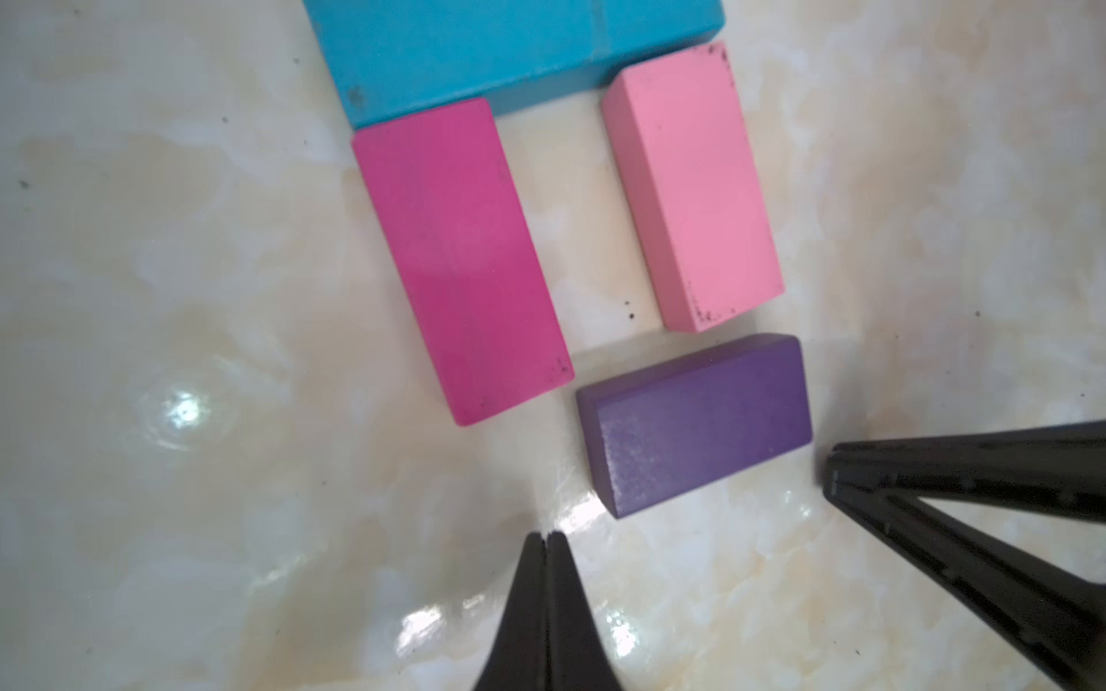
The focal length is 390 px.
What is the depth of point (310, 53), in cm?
8.5
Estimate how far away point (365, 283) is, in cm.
9.0
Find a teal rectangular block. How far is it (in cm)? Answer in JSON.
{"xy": [412, 56], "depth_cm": 7.6}
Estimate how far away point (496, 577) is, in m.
0.102
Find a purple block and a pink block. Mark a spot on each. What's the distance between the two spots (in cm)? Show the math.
Purple block: at (685, 421), depth ≈ 9.7 cm
Pink block: at (432, 159), depth ≈ 7.8 cm
Gap in the image plane ≈ 7.9 cm
Depth gap = 9.7 − 7.8 = 1.9 cm
Distance = √(gap in the image plane² + depth gap²) = √(7.9² + 1.9²) = 8.1 cm
